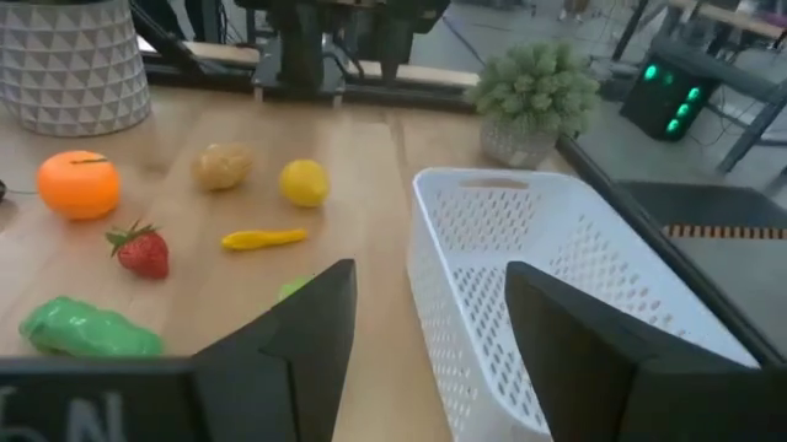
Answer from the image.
> check: width of the lemon seen at (304, 184) < 32 millimeters?
nope
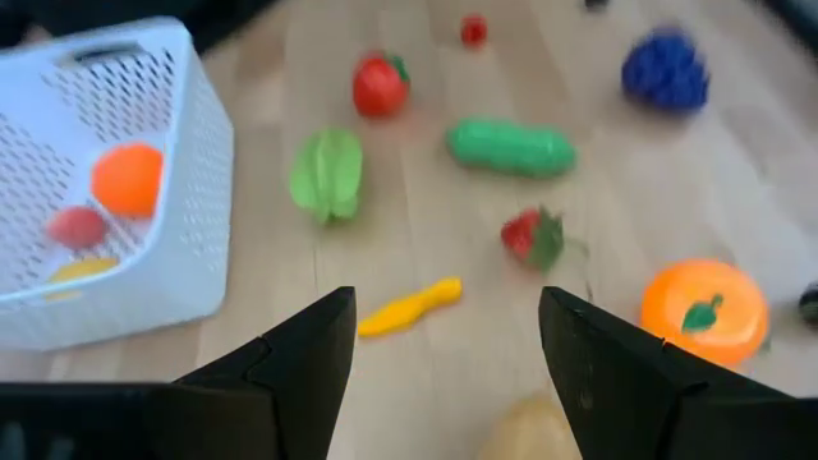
> check: width of the green cucumber seen at (495, 145) < 60 millimeters?
yep
